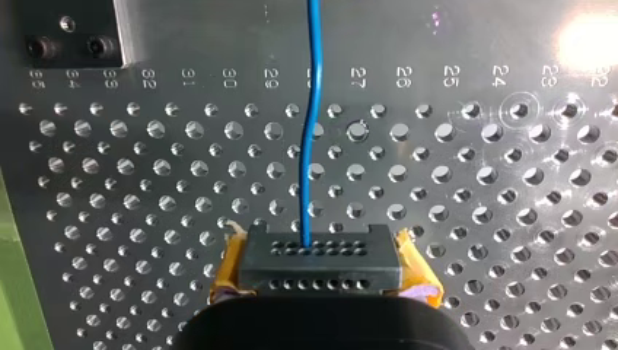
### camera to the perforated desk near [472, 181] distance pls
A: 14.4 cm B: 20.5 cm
B

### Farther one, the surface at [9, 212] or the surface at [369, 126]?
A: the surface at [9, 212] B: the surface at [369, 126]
A

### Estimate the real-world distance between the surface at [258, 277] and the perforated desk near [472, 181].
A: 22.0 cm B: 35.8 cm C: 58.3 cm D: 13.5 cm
D

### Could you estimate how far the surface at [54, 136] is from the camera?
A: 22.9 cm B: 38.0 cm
A

